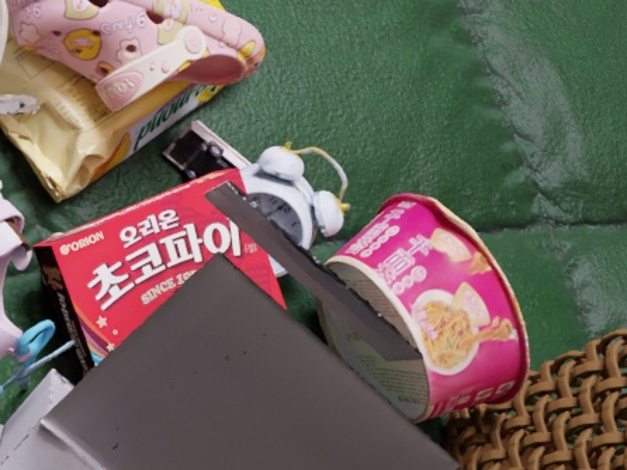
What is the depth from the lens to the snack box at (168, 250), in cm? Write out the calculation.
Opposite edges: (63, 323), (267, 253)
Actual size across the line of sight ≈ 15.1 cm
Size in pixels = √((267 - 63)² + (323 - 253)²) = 216 px
Focal length ≈ 1290 px
Distance = focal length · actual size / size in pixels = 1290 · 15.1 / 216 = 90.2 cm
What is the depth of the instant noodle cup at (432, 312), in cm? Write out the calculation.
Opposite edges: (352, 237), (512, 397)
Actual size across the line of sight ≈ 17.0 cm
Size in pixels = √((512 - 352)² + (397 - 237)²) = 226 px
Distance = focal length · actual size / size in pixels = 1290 · 17.0 / 226 = 97.0 cm
